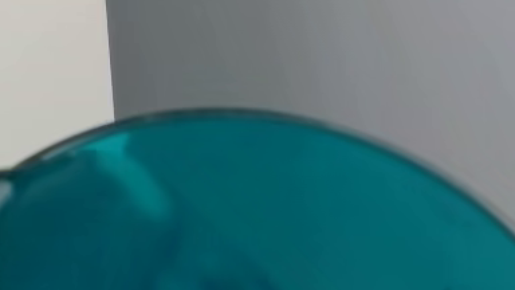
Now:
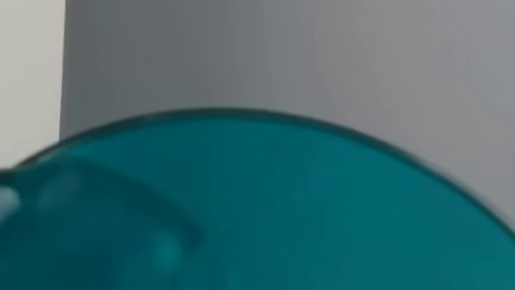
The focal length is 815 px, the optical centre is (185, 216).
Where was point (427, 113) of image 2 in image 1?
[495, 64]
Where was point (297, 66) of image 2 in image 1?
[353, 37]
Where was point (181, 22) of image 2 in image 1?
[233, 11]
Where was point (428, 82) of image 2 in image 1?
[492, 31]
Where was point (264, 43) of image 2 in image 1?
[317, 19]
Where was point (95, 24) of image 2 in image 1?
[151, 28]
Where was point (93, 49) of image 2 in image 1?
[151, 52]
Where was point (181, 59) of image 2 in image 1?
[237, 48]
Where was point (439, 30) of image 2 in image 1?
out of view
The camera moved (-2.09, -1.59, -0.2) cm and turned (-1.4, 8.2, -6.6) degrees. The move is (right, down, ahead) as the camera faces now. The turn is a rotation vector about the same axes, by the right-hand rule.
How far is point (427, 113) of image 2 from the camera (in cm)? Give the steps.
Match in image 1: (495, 64)
Lens distortion: small
Corrected for the turn = (495, 64) rotated by (1.4, -8.2, 6.6) degrees = (384, 79)
Parallax in x = 384 - 427 = -43 px
Pixels from centre = 384 - 185 = 199 px
Depth = (focal length * move right - pixels from centre * move ahead) / parallax = (815 * (-2.09) - 199 * (-0.2)) / (-43) = (-1703.35 - (-39.8)) / (-43) = -1663.55 / (-43) = 38.7 cm
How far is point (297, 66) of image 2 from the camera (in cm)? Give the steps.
Match in image 1: (353, 37)
Lens distortion: small
Corrected for the turn = (353, 37) rotated by (1.4, -8.2, 6.6) degrees = (255, 34)
Parallax in x = 255 - 297 = -42 px
Pixels from centre = 255 - 185 = 70 px
Depth = (focal length * move right - pixels from centre * move ahead) / parallax = (815 * (-2.09) - 70 * (-0.2)) / (-42) = (-1703.35 - (-14)) / (-42) = -1689.35 / (-42) = 40.2 cm
